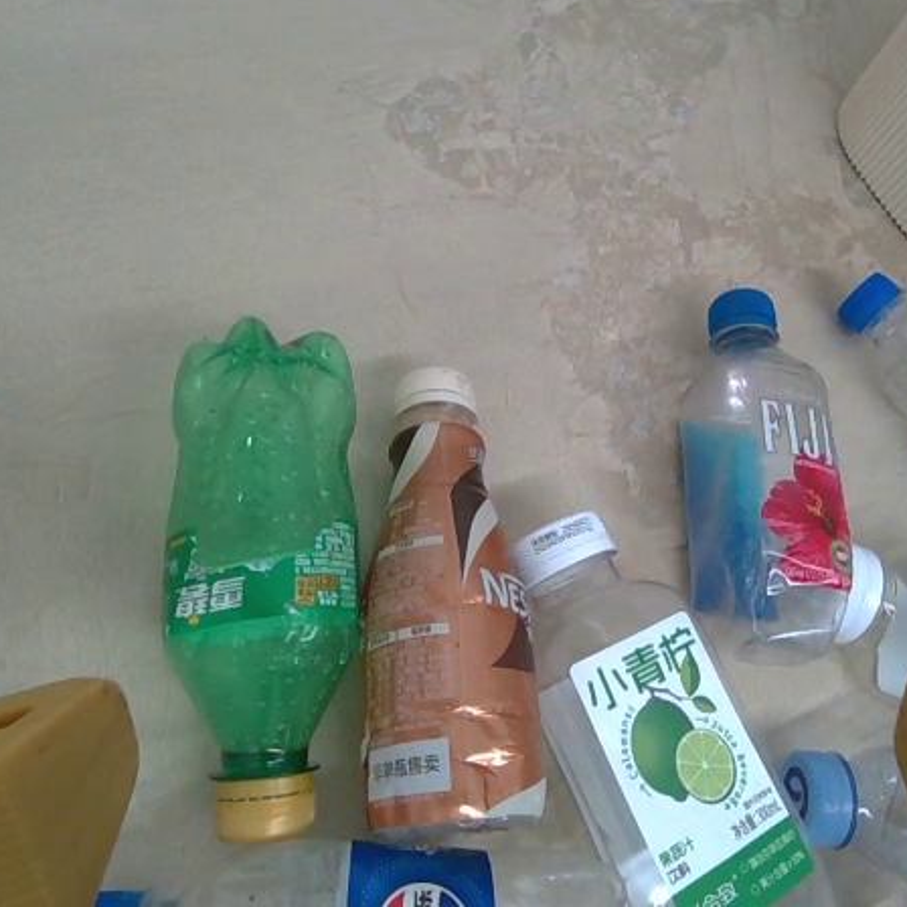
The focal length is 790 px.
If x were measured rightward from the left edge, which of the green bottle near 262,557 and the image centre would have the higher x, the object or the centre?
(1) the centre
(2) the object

1

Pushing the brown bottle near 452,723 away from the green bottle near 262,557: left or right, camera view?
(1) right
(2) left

1

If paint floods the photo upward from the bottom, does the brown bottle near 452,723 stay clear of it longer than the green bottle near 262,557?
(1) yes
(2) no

2

